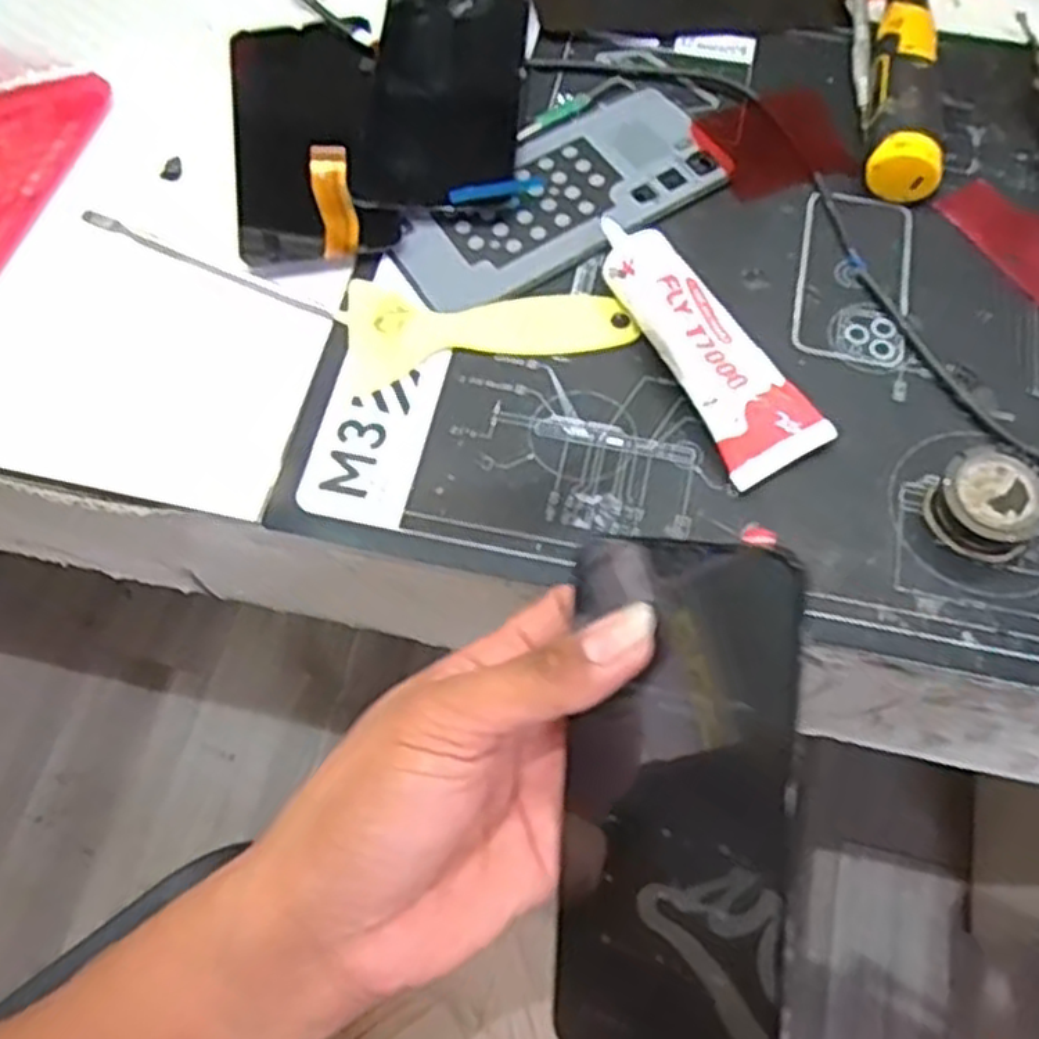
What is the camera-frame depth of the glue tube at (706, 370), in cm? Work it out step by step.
Edges: (604, 216), (769, 477)
Actual size across the line of sight ≈ 12.6 cm
Size in the image = √((769 - 604)² + (477 - 216)²) = 309 px
Focal length ≈ 940 px
Depth = focal length × actual size / size in the image = 940 × 12.6 / 309 = 38.3 cm
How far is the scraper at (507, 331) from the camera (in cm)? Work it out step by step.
Edges: (347, 357), (621, 305)
Actual size across the line of sight ≈ 11.8 cm
Size in the image = √((621 - 347)² + (357 - 305)²) = 279 px
Depth = focal length × actual size / size in the image = 940 × 11.8 / 279 = 39.8 cm
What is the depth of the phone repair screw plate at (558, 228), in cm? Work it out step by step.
Edges: (406, 276), (692, 123)
Actual size across the line of sight ≈ 14.7 cm
Size in the image = √((692 - 406)² + (276 - 123)²) = 324 px
Depth = focal length × actual size / size in the image = 940 × 14.7 / 324 = 42.6 cm
